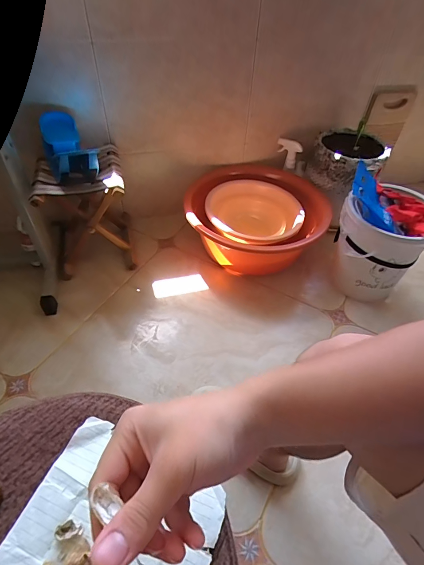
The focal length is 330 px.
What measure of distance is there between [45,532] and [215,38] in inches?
43.13

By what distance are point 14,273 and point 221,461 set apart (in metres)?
1.010

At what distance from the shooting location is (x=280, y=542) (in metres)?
0.617

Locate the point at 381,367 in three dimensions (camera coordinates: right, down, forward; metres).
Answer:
(0.131, 0.066, 0.255)

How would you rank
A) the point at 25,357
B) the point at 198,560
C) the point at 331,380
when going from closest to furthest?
1. the point at 331,380
2. the point at 198,560
3. the point at 25,357

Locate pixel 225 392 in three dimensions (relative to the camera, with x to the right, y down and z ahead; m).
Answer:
(0.010, 0.078, 0.235)

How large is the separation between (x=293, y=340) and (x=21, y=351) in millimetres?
716

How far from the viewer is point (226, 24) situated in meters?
0.885

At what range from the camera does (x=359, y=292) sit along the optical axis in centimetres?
100.3

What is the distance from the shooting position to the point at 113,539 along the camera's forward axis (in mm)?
167

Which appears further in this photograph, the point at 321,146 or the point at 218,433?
the point at 321,146

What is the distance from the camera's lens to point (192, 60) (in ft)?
3.058

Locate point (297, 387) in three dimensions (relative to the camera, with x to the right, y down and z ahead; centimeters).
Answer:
(6.2, 7.7, 24.1)

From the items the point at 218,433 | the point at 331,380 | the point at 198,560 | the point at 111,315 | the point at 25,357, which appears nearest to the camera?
the point at 218,433

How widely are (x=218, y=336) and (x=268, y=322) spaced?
153mm

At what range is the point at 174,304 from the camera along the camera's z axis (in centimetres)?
97.3

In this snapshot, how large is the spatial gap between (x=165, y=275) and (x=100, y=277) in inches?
7.81

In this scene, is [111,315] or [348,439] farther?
[111,315]

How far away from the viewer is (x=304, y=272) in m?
1.094

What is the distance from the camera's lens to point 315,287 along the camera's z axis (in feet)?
3.531

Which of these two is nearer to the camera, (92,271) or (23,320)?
(23,320)

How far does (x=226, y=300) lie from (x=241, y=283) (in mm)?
85

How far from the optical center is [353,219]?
865 mm
